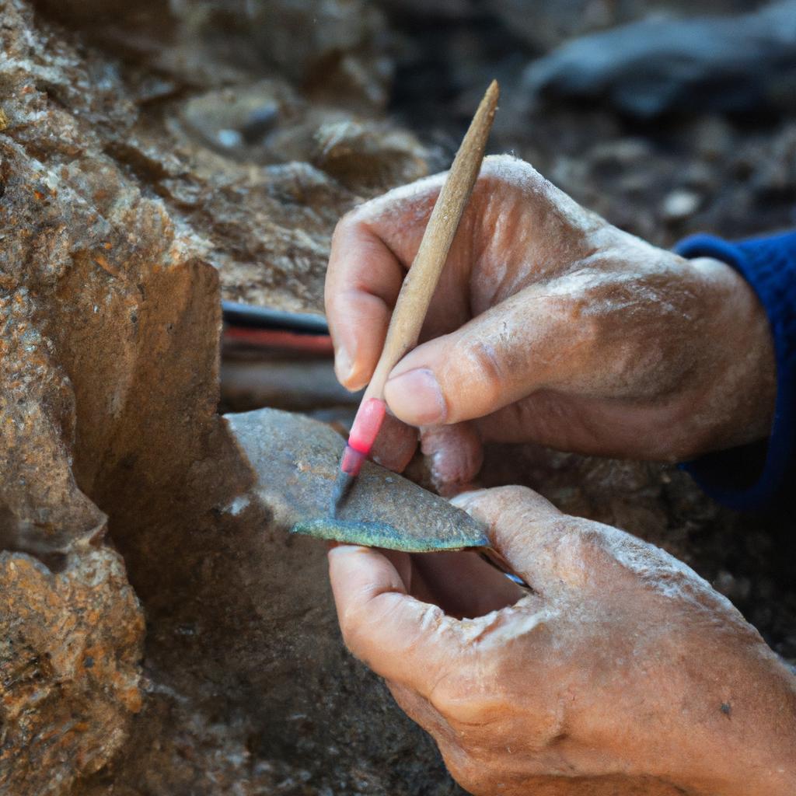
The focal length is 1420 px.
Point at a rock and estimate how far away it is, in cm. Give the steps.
Location: (364, 507)
Edge pixels: (226, 419), (487, 545)
Span in the image = √((487 − 226)² + (545 − 419)²) = 290 px
Physical span ≈ 9.8 cm
Depth = focal length × physical span ÷ span in the image = 1420 × 9.8 ÷ 290 = 48.0 cm
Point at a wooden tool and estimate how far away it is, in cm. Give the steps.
Location: (418, 291)
Edge pixels: (332, 513), (494, 80)
Span in the image = √((494 − 332)² + (513 − 80)²) = 462 px
Physical span ≈ 14.6 cm
Depth = focal length × physical span ÷ span in the image = 1420 × 14.6 ÷ 462 = 44.9 cm
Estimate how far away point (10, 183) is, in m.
0.429
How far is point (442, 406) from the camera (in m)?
0.463
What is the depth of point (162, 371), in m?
0.465
